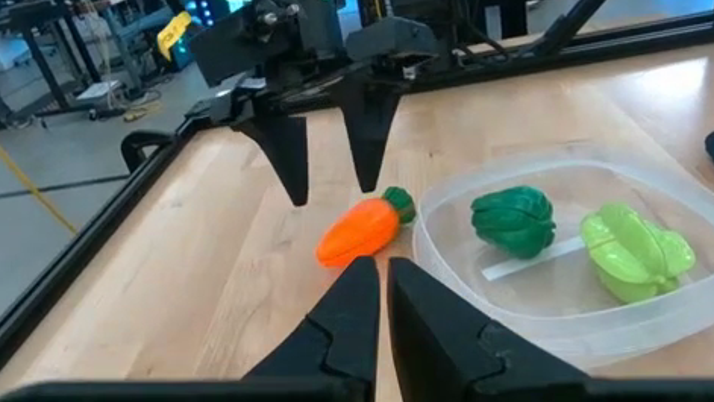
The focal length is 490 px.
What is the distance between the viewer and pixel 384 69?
31.4cm

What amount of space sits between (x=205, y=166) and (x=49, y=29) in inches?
152.28

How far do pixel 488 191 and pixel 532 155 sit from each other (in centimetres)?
7.3

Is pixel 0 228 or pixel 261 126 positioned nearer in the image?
pixel 261 126

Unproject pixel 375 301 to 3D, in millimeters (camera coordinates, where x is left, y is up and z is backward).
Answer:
(-3, -17, -84)

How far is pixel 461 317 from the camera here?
77 millimetres

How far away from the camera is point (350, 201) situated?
1.545ft

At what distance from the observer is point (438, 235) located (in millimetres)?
396

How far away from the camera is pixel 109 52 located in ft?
12.174

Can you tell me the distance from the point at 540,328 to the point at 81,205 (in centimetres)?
251.5

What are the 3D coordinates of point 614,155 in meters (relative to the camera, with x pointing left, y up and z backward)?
(-0.229, 0.041, -0.442)

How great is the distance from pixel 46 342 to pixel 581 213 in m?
0.434

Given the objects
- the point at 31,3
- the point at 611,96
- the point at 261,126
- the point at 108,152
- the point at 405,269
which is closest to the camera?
the point at 405,269

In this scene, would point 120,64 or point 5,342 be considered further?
point 120,64

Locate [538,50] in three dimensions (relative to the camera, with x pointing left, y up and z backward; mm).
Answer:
(-237, 196, -646)

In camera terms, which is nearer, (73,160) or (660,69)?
(660,69)

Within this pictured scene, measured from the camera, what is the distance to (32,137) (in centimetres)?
352.1

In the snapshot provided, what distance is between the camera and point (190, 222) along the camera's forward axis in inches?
19.66

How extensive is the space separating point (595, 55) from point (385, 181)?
35.4 centimetres

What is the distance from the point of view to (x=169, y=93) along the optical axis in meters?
3.740

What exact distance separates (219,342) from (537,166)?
1.024ft

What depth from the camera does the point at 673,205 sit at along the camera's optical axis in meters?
0.369

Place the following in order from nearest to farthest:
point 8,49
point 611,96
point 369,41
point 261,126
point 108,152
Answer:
point 369,41 → point 261,126 → point 611,96 → point 108,152 → point 8,49
